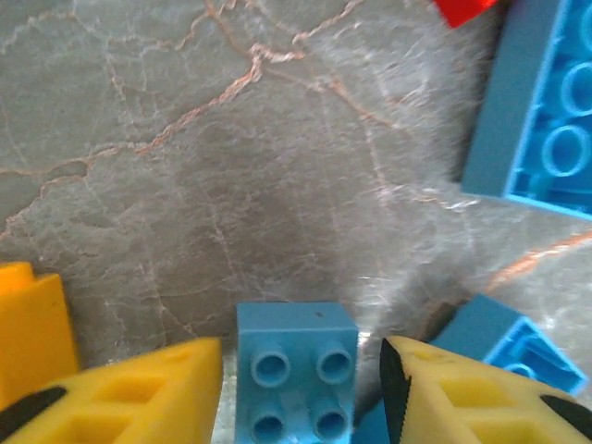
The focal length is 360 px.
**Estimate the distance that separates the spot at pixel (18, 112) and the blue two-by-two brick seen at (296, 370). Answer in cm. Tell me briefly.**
9.5 centimeters

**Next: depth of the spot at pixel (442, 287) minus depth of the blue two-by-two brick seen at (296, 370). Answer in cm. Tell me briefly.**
2.7 centimeters.

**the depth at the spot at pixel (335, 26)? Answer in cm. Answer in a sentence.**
It's about 10.1 centimeters away.

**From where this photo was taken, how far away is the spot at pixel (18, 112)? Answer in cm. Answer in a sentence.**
The depth is 9.0 centimeters.

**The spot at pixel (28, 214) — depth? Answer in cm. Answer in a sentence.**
The camera is 9.4 centimeters from the spot at pixel (28, 214).

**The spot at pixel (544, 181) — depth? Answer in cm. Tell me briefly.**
Roughly 10.4 centimeters from the viewpoint.

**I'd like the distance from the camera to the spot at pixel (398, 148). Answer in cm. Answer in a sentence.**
I'd estimate 10.9 centimeters.

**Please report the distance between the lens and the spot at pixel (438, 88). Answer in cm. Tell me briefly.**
Close to 10.8 centimeters.

